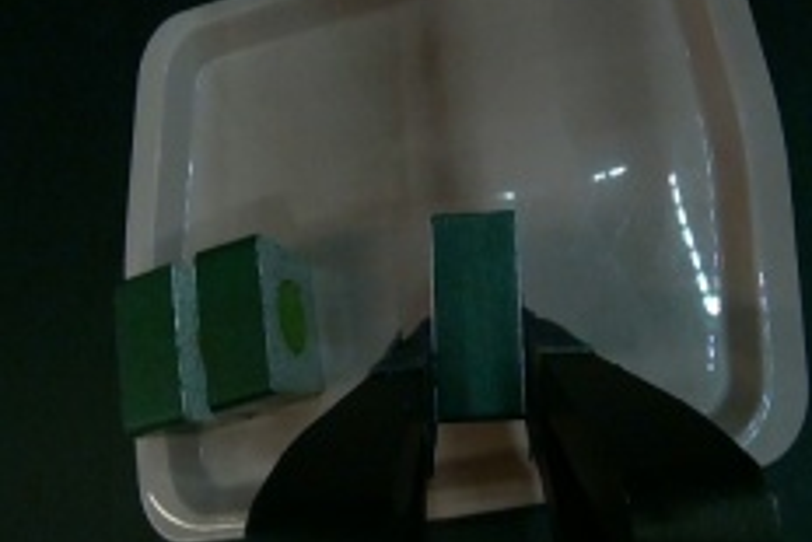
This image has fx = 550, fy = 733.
A vertical line starts at the photo's centre and slides sideways. To reach a side edge without ever crossing the plate seen at (589, 68), which way should it slide, right or left?
A. left
B. right
Answer:
A
If the robot grabbed at the view's centre and missed the green cube seen at (257, 309), which way should the next attempt move, left or right?
A. right
B. left
Answer:
B
